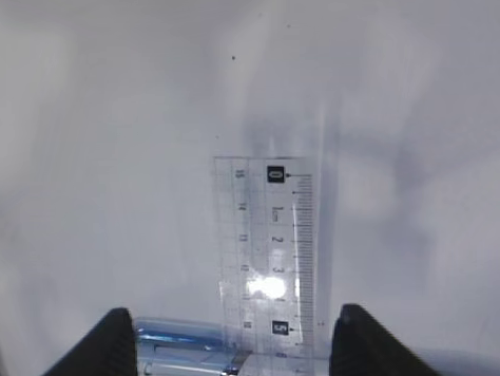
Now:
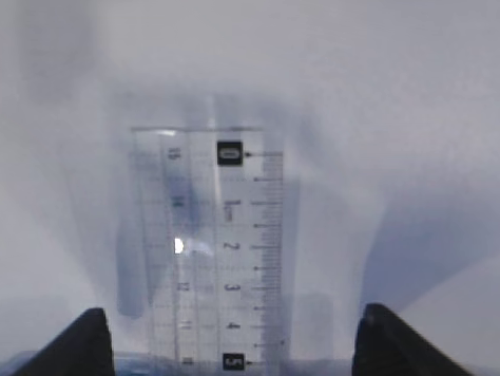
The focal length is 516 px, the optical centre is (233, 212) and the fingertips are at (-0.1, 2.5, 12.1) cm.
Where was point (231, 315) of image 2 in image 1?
[278, 291]
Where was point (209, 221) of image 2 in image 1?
[262, 221]
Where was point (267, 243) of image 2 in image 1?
[302, 238]
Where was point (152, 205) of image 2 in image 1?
[225, 208]
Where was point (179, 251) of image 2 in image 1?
[242, 242]
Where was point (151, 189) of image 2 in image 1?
[224, 198]
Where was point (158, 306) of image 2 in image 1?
[227, 282]
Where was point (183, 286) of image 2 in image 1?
[244, 267]
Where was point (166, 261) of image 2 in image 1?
[233, 249]
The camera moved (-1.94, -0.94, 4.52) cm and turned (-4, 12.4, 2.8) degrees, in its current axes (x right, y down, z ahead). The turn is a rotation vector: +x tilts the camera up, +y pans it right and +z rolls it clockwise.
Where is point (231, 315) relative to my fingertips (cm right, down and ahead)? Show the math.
Match in image 1: (278, 291)
Lens distortion: small
Without the rotation = (278, 291) rotated by (4, -12.4, -2.8) degrees = (169, 255)
Parallax in x = 169 - 231 = -62 px
Pixels from centre = 169 - 233 = -64 px
Depth = (focal length × move right - pixels from centre × move ahead) / parallax = (516 × (-1.94) - (-64) × 4.52) / (-62) = (-1001.04 - (-289.28)) / (-62) = -711.76 / (-62) = 11.5 cm
Right of the camera = (x - centre x) × depth / focal length = (231 - 233) × 11.5 / 516 = 0.0 cm
Down from the camera = (y - centre y) × depth / focal length = (315 - 212) × 11.5 / 516 = 2.3 cm
Offset = (right, down, depth) - fingertips = (0.0, 2.3, 11.5) - (-0.1, 2.5, 12.1) = (0.1, -0.2, -0.6) cm
Is that point where the fingertips would close? yes
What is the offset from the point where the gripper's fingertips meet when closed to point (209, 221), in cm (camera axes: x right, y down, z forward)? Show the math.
Match in image 1: (262, 221)
Lens distortion: small
Without the rotation = (262, 221) rotated by (4, -12.4, -2.8) degrees = (149, 186)
Parallax in x = 149 - 209 = -60 px
Pixels from centre = 149 - 233 = -84 px
Depth = (focal length × move right - pixels from centre × move ahead) / parallax = (516 × (-1.94) - (-84) × 4.52) / (-60) = (-1001.04 - (-379.68)) / (-60) = -621.36 / (-60) = 10.4 cm
Right of the camera = (x - centre x) × depth / focal length = (209 - 233) × 10.4 / 516 = -0.5 cm
Down from the camera = (y - centre y) × depth / focal length = (221 - 212) × 10.4 / 516 = 0.2 cm
Offset = (right, down, depth) - fingertips = (-0.5, 0.2, 10.4) - (-0.1, 2.5, 12.1) = (-0.4, -2.3, -1.7) cm
Is that point where the fingertips would close? no
